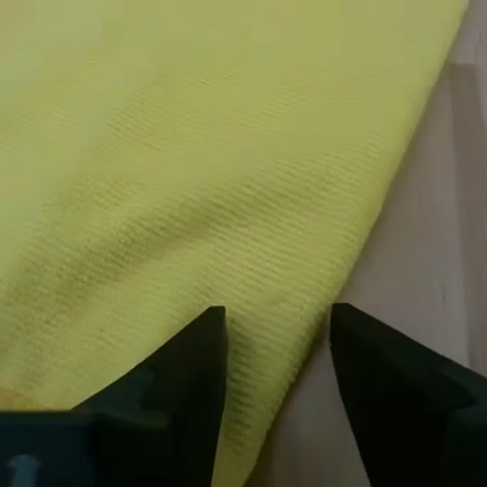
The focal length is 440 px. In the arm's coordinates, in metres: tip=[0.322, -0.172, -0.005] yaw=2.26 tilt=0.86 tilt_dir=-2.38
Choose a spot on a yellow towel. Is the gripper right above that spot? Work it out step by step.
Yellow towel: pixel (138, 203)
Spot straight below the gripper: (275, 324)
Offset right in the image ≈ -0.038 m
Offset up in the image ≈ 0.036 m
Image right, in the arm's axes = (cos(yaw), sin(yaw)) = (cos(2.26), sin(2.26)) = (-0.636, 0.772)
Image up, in the arm's axes = (-sin(yaw), cos(yaw)) = (-0.772, -0.636)
Move = offset right × image right + offset up × image up = -0.038 × (-0.636, 0.772) + 0.036 × (-0.772, -0.636) = (-0.004, -0.052) m
Goal = tip + move = (0.322, -0.172) + (-0.004, -0.052) = (0.318, -0.224) m
Distance to move = √((-0.004)² + (-0.052)²) = 0.052 m
Lined up (within 0.02 m)? 0.052 ≥ 0.02, so no
